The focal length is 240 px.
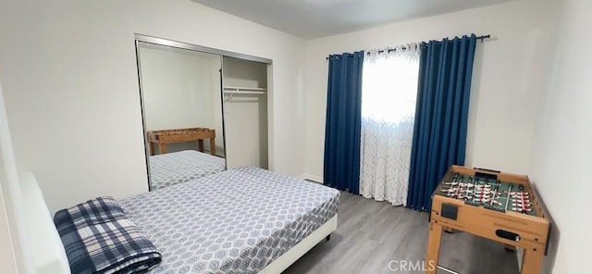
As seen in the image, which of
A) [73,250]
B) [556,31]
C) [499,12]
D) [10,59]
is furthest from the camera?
[499,12]

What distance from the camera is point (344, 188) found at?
382 cm

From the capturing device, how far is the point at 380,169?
3414 mm

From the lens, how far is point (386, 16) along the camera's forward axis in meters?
2.83

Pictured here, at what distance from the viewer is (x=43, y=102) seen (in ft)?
5.61

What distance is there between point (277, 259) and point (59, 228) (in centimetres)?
143

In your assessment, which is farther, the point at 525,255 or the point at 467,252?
the point at 467,252

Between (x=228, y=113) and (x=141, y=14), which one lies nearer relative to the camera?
(x=141, y=14)

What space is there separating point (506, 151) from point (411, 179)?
40.0 inches

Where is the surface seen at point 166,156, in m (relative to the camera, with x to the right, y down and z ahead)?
(-1.37, 0.21, 2.55)

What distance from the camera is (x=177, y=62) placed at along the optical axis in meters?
2.54

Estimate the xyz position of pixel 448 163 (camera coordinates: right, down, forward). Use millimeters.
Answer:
(1784, 309, 2822)

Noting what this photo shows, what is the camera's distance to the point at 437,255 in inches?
66.8

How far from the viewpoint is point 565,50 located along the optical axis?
1.64m

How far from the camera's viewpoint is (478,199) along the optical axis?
1771 mm

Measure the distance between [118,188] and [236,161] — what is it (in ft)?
4.77

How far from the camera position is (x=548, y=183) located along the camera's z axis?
163 cm

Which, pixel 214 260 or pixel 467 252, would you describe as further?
pixel 467 252

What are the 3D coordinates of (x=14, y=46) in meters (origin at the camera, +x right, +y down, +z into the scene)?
(-1.85, -0.59, 1.58)

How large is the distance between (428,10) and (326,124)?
192cm

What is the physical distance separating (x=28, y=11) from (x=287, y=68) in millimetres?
2639

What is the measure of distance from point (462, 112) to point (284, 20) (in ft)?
7.67

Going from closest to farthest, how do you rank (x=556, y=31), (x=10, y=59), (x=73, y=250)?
(x=73, y=250)
(x=10, y=59)
(x=556, y=31)
